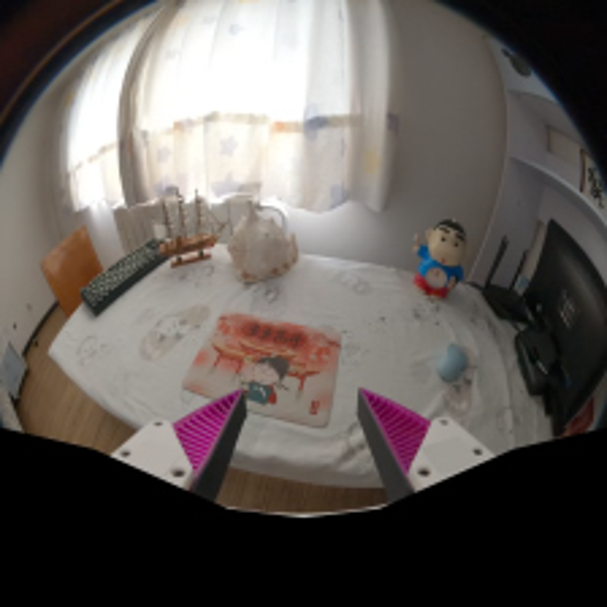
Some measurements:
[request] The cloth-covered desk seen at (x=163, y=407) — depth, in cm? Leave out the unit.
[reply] 32.5
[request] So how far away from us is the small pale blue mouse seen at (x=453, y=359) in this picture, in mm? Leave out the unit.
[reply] 401
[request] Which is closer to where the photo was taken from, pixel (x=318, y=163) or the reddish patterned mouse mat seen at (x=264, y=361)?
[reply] reddish patterned mouse mat seen at (x=264, y=361)
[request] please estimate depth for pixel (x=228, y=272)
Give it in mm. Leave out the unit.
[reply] 628
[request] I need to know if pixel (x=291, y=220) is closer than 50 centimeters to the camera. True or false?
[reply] false
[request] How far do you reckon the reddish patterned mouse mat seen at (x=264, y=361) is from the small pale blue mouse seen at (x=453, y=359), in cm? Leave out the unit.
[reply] 37.8
